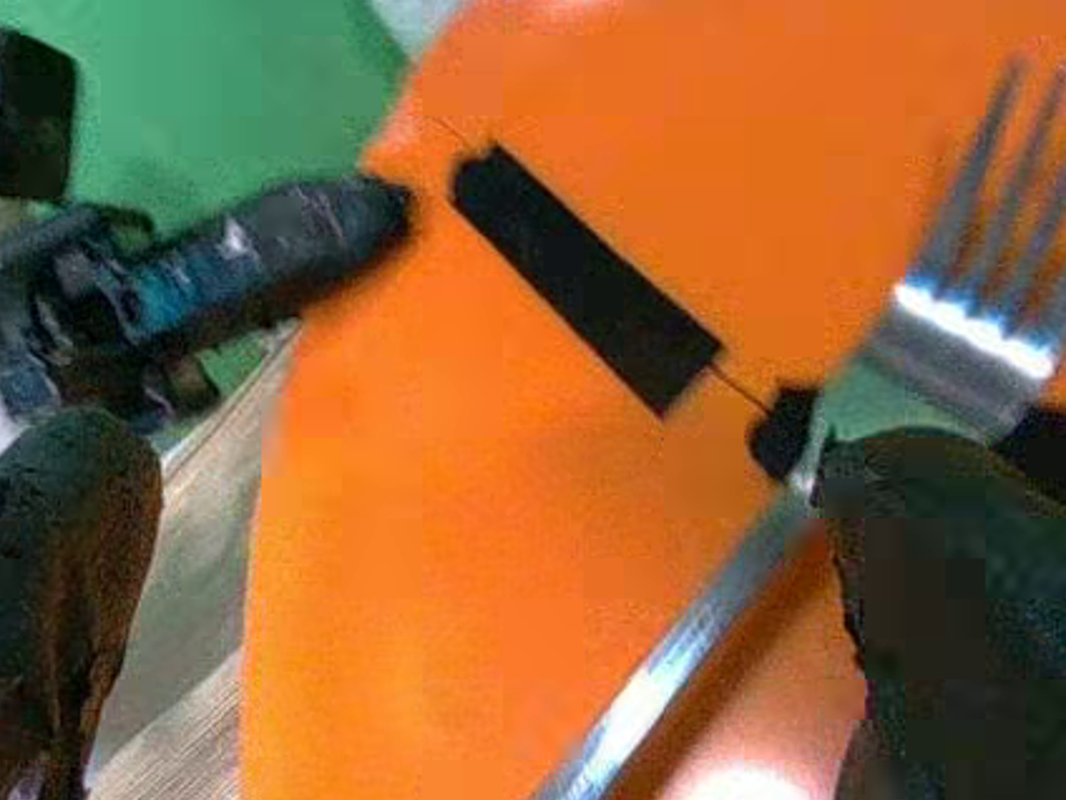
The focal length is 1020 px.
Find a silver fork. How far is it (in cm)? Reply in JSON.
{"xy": [961, 353], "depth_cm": 14.9}
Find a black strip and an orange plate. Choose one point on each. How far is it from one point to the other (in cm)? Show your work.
Black strip: pixel (649, 340), depth ≈ 20.0 cm
Orange plate: pixel (742, 69), depth ≈ 19.7 cm
Gap in the image plane ≈ 5.5 cm
Depth gap = 20.0 - 19.7 = 0.3 cm
Total distance = √(gap in the image plane² + depth gap²) = √(5.5² + 0.3²) = 5.5 cm
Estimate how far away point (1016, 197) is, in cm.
15.1
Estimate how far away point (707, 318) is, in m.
0.193
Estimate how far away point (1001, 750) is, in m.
0.070
